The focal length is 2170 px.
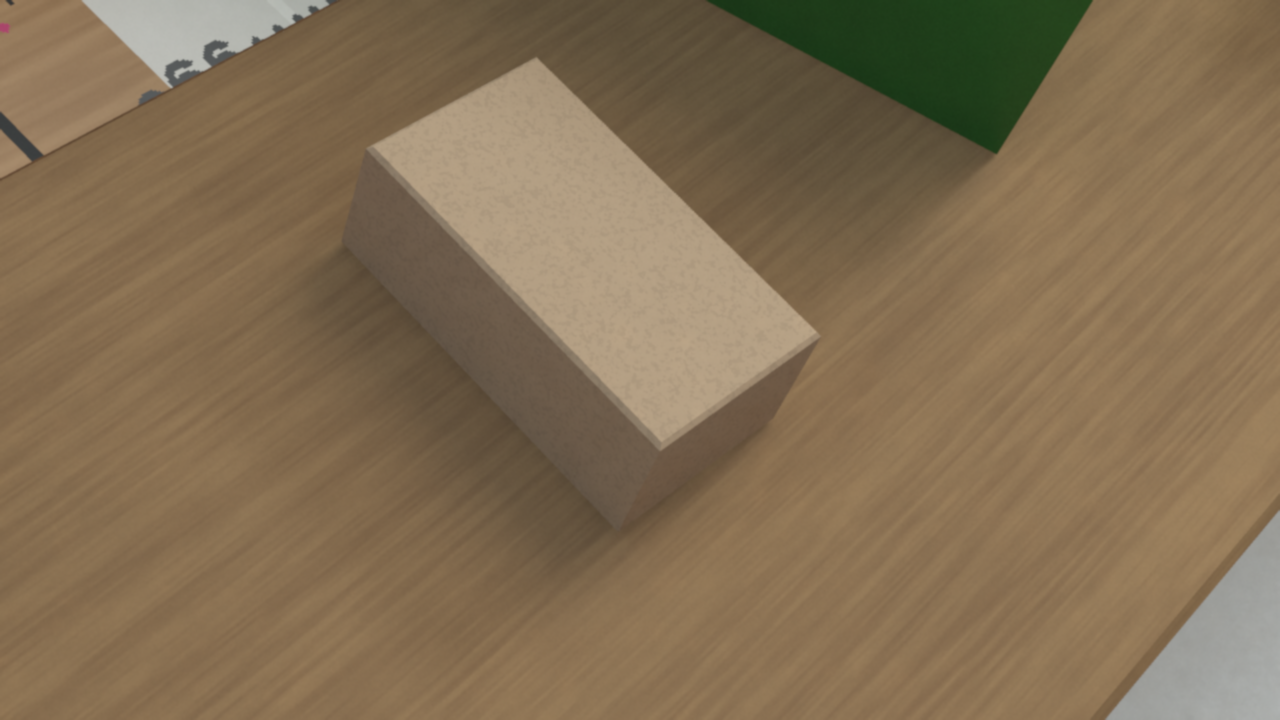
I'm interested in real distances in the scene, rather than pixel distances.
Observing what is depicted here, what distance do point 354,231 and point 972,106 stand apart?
0.413 feet

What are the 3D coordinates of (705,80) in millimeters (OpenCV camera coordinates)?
(12, -53, 410)

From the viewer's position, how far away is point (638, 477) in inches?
13.17

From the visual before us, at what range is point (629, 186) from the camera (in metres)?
0.35

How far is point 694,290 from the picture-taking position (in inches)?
13.61

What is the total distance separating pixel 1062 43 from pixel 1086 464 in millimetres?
77

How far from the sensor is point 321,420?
344 millimetres

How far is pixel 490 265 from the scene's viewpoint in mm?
337

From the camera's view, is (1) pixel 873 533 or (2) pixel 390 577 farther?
(1) pixel 873 533

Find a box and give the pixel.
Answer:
(575, 288)

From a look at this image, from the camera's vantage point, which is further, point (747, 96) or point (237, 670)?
point (747, 96)

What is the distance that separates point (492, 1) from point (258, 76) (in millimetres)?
50

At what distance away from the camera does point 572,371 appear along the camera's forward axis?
1.094 feet

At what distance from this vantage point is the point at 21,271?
1.130ft

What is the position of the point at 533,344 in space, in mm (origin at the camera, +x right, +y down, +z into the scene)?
(-17, -2, 338)

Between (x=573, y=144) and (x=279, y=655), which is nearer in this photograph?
(x=279, y=655)

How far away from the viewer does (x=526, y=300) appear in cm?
33.5

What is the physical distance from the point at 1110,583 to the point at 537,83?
0.13 meters
